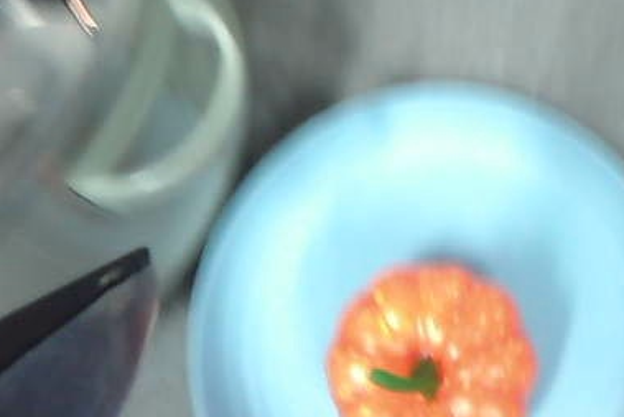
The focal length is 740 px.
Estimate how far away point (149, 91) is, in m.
0.238
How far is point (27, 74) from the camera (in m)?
0.356
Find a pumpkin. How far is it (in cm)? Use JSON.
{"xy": [432, 358], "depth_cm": 25.6}
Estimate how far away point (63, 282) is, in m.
0.247
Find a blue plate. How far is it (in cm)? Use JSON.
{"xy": [476, 175], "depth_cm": 33.3}
